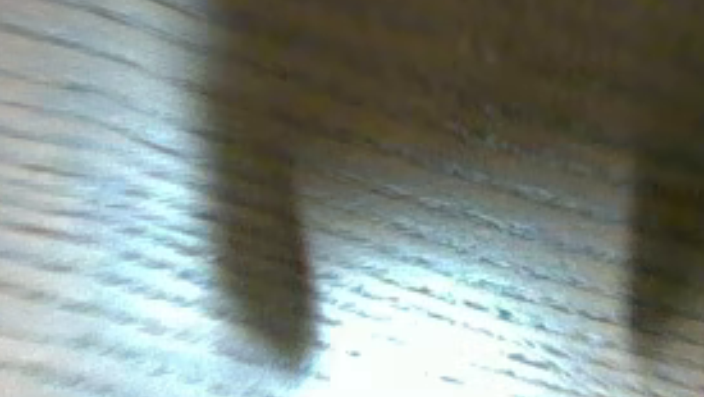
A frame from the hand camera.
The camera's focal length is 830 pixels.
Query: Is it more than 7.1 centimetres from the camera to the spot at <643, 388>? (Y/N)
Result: Y
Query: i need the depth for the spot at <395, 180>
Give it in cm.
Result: 9.7 centimetres
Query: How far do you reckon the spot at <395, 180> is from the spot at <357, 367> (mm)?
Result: 26 millimetres
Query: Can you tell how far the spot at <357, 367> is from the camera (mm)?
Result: 106 millimetres
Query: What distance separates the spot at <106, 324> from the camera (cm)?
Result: 10.7 centimetres
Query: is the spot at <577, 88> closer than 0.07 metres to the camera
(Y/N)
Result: N
